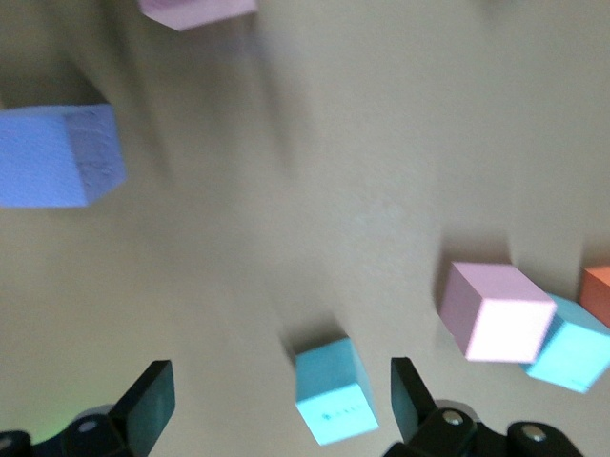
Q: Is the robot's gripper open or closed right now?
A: It's open.
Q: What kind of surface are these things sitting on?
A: They're on a plain, light greyish-beige surface.
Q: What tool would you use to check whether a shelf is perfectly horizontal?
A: A spirit level
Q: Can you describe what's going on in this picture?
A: Several colourful foam-like blocks are scattered over a plain, light greyish-beige surface, some of them cut off by the edges of the photo. Two dark gripper fingers reach in from the bottom, and soft shadows fall across the surface.
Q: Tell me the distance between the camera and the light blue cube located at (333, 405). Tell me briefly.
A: Estimated at 32.3 centimeters.
